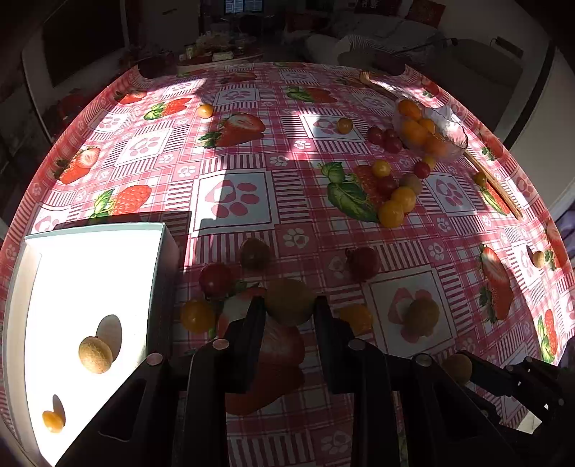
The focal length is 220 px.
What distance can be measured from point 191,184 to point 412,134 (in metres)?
0.274

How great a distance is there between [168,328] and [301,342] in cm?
8.5

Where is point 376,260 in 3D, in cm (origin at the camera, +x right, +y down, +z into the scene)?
(6.0, 1.0, 14.4)

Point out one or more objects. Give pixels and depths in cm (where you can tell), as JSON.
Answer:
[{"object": "white tray", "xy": [164, 251], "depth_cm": 12.3}, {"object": "red tomato", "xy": [216, 278], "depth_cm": 13.1}, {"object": "brown fruit", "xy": [255, 253], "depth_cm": 13.9}, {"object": "orange tomato", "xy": [197, 316], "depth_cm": 11.7}, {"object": "tan fruit", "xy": [95, 355]}, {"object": "greenish-brown round fruit", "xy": [290, 300], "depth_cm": 11.2}]

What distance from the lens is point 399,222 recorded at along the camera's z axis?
0.565 feet

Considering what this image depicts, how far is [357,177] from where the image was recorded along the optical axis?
0.692 ft

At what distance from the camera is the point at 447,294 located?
0.496ft

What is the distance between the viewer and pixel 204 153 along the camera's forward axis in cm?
21.7

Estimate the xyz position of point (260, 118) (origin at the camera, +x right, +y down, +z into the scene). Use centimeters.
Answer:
(-4.0, -17.0, 26.1)

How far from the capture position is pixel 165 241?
125mm

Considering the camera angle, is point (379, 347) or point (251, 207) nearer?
point (379, 347)

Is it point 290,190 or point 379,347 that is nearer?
point 379,347

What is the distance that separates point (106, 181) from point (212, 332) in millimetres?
225

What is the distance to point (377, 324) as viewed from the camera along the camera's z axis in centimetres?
13.8

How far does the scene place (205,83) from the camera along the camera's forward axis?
0.344 m

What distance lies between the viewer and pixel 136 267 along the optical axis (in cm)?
14.0

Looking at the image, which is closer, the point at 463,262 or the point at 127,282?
the point at 127,282

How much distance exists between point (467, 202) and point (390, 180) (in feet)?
0.441
